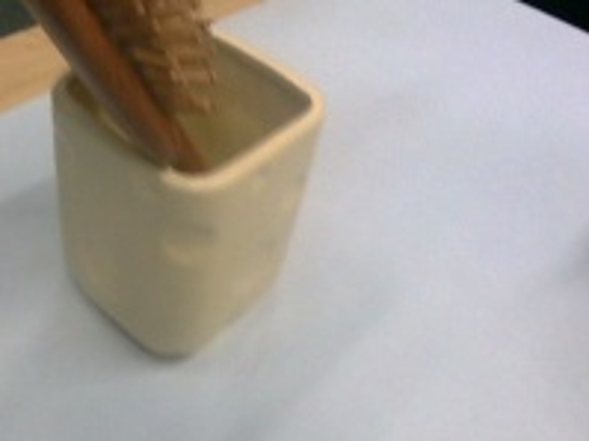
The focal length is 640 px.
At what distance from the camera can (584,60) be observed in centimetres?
53.3

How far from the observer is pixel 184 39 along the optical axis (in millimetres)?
177

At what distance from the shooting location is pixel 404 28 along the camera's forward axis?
52.0 centimetres

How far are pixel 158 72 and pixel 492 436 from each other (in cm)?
21.6

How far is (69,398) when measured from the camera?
26.3 centimetres

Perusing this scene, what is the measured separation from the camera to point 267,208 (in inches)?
9.57

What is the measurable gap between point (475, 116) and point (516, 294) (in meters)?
0.151

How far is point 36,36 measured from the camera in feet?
1.494

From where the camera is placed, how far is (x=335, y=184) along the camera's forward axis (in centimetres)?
38.1

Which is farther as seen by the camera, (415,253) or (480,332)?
(415,253)

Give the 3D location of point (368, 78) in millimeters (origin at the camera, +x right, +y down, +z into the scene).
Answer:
(52, -103, 464)

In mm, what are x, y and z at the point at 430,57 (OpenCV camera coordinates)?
(103, -125, 496)

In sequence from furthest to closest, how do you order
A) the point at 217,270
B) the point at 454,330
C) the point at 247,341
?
the point at 454,330, the point at 247,341, the point at 217,270

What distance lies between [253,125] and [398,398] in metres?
0.135

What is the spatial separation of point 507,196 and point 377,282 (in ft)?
0.384

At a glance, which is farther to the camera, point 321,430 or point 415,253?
point 415,253

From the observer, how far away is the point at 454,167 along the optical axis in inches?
16.22

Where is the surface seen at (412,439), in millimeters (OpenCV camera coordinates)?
(48, 91, 285)

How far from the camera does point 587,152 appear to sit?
44.9 cm

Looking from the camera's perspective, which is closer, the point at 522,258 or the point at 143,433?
the point at 143,433

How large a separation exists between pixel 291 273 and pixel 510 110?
0.229 m

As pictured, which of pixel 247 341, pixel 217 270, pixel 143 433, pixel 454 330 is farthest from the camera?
pixel 454 330

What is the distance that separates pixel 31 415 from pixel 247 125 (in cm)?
14.8
